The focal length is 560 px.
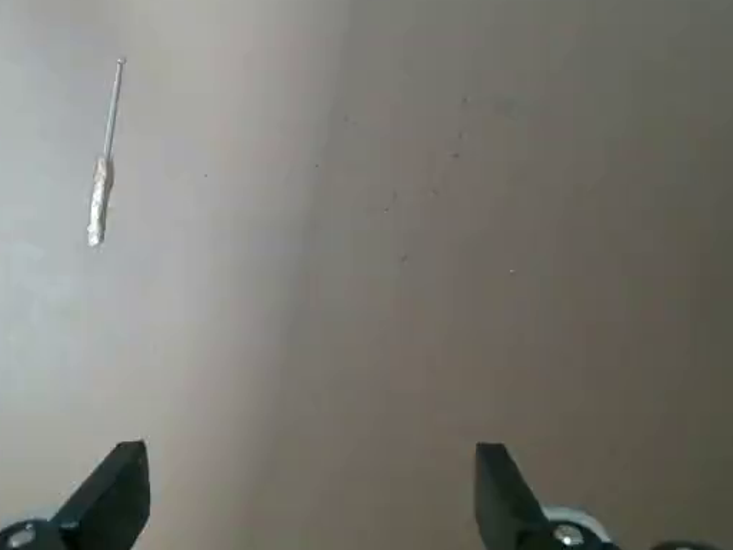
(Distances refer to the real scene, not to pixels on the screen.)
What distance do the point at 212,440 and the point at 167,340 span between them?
12.1 cm

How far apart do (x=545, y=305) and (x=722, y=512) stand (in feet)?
0.997

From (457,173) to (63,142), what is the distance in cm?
41.6

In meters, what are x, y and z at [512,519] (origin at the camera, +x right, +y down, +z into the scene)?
(0.028, 0.047, 0.109)

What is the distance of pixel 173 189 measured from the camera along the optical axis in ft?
1.881

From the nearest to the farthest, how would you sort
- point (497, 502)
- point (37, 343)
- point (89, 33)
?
point (497, 502) → point (89, 33) → point (37, 343)

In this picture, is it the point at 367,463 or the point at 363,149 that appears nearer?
the point at 363,149

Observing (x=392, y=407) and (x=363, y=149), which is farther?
(x=392, y=407)

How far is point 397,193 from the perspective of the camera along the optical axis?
57.6 cm

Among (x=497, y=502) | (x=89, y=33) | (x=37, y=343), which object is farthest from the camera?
(x=37, y=343)

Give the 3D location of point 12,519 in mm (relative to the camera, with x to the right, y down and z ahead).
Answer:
(-403, 278, 620)

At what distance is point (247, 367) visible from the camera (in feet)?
1.966

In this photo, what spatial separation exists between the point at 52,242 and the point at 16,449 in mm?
240

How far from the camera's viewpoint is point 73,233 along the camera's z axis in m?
0.578

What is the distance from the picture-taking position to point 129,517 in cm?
12.9

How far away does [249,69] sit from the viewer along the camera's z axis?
0.558 m

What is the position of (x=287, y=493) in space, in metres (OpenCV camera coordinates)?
(-0.088, 0.242, 0.618)

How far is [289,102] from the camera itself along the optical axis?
56.3 centimetres

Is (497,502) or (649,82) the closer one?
(497,502)

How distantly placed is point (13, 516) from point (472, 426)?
52.7cm

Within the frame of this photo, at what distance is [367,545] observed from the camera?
626mm

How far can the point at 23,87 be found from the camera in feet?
1.830

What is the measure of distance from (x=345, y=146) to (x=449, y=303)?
198 millimetres
